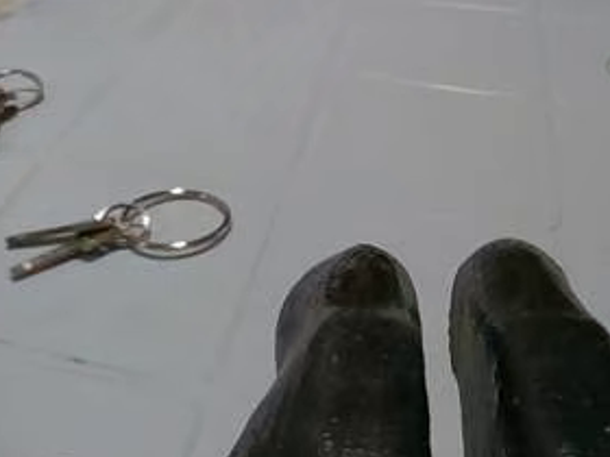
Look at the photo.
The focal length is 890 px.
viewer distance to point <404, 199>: 354 mm.
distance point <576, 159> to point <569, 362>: 321 mm.
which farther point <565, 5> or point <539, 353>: Point <565, 5>.
